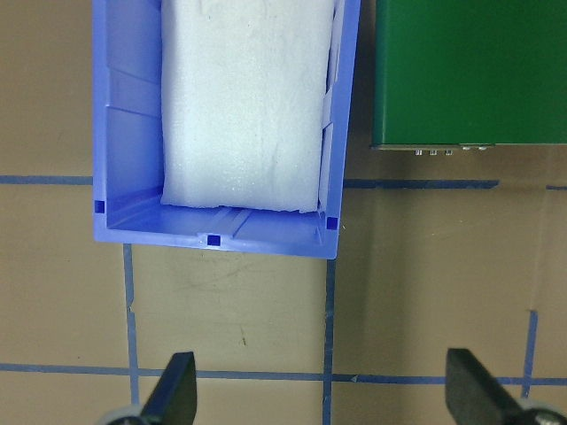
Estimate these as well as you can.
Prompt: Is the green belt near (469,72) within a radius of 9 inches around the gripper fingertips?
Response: no

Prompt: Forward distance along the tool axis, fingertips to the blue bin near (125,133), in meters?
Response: 0.208 meters

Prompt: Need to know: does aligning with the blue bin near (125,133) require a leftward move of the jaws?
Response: yes

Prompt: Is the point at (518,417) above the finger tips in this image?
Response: no

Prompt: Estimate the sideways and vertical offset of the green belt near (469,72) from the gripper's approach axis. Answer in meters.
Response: 0.152 meters right / 0.161 meters up

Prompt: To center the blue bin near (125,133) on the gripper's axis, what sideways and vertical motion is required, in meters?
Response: 0.153 meters left / 0.105 meters up

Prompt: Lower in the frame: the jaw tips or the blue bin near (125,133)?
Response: the jaw tips

